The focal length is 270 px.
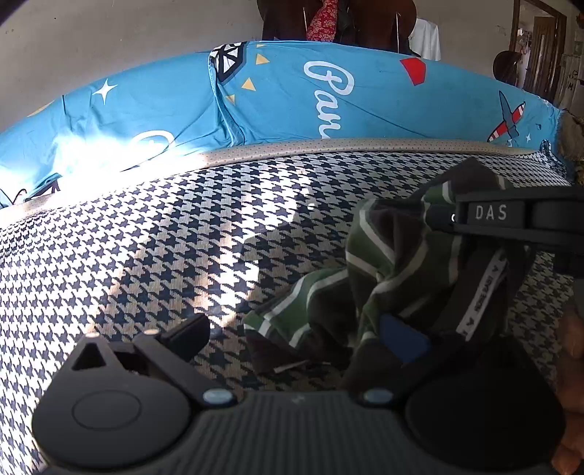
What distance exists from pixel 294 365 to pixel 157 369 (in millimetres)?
132

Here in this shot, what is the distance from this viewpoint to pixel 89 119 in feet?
0.969

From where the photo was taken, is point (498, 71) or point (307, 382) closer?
point (307, 382)

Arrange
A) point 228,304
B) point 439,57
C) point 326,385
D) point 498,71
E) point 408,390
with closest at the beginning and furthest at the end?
1. point 408,390
2. point 326,385
3. point 228,304
4. point 439,57
5. point 498,71

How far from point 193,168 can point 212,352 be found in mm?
270

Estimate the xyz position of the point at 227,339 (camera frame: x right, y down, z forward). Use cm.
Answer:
(-5.6, 7.1, 20.1)

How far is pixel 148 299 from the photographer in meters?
0.221

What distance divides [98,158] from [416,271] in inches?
17.96

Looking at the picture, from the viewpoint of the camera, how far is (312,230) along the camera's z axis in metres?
0.279

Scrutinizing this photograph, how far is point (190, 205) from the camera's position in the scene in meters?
0.303

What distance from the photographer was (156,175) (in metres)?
0.350

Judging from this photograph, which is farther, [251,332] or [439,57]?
[439,57]

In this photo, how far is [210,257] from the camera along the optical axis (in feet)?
0.828

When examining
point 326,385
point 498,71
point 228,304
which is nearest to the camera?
point 326,385

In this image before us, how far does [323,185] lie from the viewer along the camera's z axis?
12.93 inches

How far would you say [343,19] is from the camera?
81.4cm

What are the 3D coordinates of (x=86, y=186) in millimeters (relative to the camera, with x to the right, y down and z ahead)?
(-343, -102, 334)

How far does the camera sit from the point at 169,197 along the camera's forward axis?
316 millimetres

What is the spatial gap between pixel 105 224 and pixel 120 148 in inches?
5.37

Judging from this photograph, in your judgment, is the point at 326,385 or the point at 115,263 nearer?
the point at 326,385

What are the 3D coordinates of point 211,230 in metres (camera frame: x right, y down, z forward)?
(-0.091, -0.020, 0.276)

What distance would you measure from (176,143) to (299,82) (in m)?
0.207

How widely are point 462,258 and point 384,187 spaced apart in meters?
0.235
